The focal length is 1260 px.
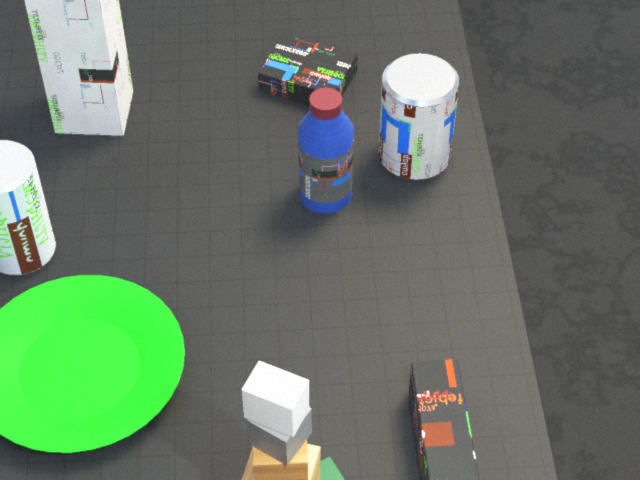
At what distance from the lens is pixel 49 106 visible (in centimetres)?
128.3

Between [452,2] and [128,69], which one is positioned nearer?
[128,69]

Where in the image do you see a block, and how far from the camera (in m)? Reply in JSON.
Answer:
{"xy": [275, 398], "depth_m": 0.879}

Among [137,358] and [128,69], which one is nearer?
[137,358]

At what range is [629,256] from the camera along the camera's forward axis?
2.261 meters

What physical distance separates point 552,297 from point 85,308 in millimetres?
1218

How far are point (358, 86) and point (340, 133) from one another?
0.658ft

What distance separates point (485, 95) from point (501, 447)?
1.545 metres

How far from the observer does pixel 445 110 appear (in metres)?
1.201

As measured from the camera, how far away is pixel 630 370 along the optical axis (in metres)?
2.103

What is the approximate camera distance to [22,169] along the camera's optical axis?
1.113 meters

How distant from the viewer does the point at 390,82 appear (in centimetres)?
120.2

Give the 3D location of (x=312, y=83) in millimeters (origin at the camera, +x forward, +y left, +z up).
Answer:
(1323, 8, 165)

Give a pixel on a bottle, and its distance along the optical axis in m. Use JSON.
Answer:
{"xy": [325, 153], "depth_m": 1.176}

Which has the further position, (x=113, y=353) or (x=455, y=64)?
(x=455, y=64)

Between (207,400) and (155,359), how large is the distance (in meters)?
0.061

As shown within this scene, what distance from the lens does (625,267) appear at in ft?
7.365

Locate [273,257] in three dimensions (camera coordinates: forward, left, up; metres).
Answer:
(1.205, 0.045, -0.017)

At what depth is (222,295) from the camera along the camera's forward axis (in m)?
1.176
